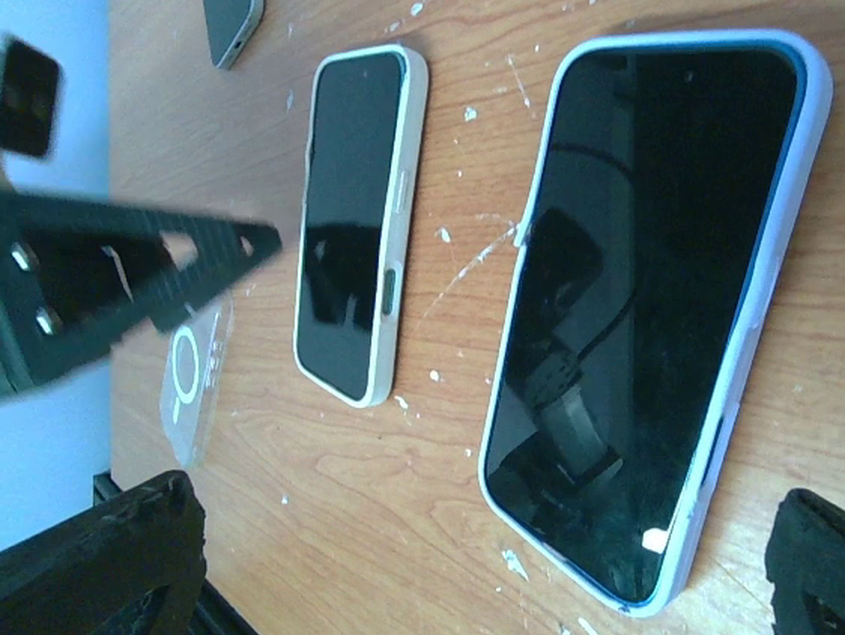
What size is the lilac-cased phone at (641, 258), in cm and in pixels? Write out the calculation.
True size ≈ 15.1 cm
Edge pixels: (551, 558), (711, 30)
Size in the image = √((711 - 551)² + (558 - 30)²) = 552 px
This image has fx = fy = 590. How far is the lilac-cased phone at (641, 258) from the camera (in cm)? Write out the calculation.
Distance = focal length · true size / size in the image = 590 · 15.1 / 552 = 16.1 cm
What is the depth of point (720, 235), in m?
0.138
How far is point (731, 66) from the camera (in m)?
0.136
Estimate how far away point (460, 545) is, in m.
0.226
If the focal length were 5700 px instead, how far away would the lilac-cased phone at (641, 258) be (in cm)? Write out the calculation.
Distance = focal length · true size / size in the image = 5700 · 15.1 / 552 = 155.9 cm
